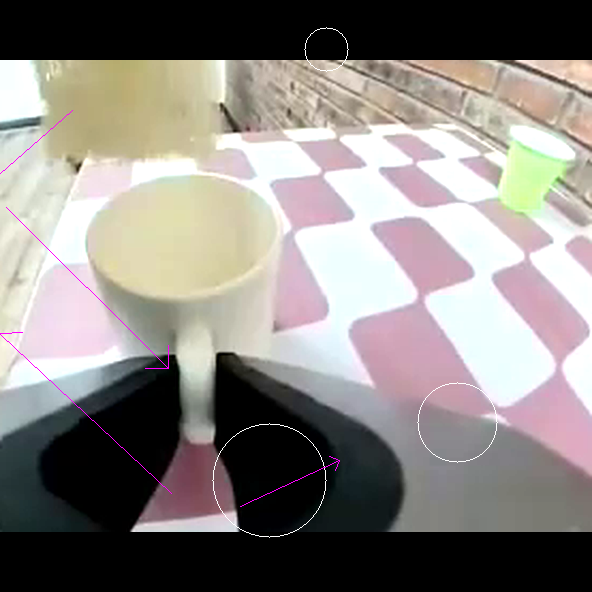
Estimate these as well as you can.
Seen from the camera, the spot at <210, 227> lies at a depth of 0.16 m.
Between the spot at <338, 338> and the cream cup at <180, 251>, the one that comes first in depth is the cream cup at <180, 251>.
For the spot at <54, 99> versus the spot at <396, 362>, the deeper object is the spot at <396, 362>.
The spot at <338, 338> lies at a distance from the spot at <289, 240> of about 0.10 m.
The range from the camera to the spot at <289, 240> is 0.27 m.
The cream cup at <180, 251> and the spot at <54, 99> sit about 0.10 m from each other.
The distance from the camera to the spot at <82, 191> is 0.27 m.
